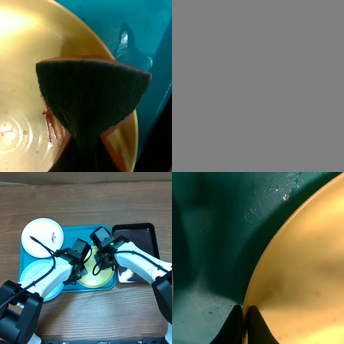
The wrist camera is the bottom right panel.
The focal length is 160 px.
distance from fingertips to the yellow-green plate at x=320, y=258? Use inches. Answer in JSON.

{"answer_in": 2.2}

